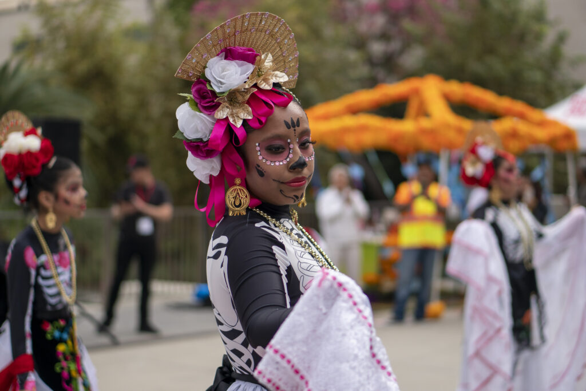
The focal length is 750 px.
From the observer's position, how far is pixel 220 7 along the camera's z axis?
665 inches

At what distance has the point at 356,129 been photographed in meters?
10.7

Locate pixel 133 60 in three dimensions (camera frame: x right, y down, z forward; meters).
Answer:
(-3.72, -3.12, 17.38)

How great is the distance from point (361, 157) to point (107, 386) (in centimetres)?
1211

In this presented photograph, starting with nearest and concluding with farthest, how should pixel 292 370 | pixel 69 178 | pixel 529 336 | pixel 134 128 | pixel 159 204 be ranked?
pixel 292 370, pixel 69 178, pixel 529 336, pixel 159 204, pixel 134 128

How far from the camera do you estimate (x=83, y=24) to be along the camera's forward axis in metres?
15.6

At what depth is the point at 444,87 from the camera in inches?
452

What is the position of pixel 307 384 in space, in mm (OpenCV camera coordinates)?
(33, 450, 1783)

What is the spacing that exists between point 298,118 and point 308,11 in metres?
15.7

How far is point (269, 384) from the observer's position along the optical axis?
5.97 ft

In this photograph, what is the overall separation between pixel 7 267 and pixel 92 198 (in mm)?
8921

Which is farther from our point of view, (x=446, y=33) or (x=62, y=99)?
(x=446, y=33)

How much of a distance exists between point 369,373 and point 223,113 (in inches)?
35.9

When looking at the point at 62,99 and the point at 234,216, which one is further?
the point at 62,99

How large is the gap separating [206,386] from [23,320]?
9.75ft

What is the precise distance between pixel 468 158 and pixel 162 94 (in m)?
10.9

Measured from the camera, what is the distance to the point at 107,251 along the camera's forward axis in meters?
9.92

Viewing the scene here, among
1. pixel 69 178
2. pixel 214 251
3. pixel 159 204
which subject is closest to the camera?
pixel 214 251

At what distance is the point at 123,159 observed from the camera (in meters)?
16.5

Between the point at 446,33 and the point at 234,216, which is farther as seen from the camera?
the point at 446,33

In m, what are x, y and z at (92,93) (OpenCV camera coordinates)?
(-4.27, -2.17, 15.95)

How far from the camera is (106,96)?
52.8 feet

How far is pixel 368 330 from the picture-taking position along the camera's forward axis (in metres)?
1.75
